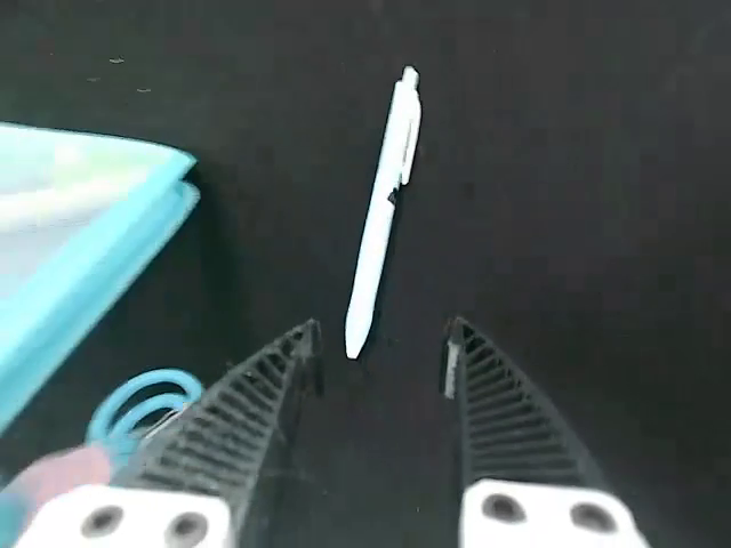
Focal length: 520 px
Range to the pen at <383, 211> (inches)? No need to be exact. approximately 10 in
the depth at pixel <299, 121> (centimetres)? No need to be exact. approximately 26 cm
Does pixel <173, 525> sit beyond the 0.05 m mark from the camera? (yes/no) yes
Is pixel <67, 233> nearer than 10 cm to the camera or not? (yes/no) no
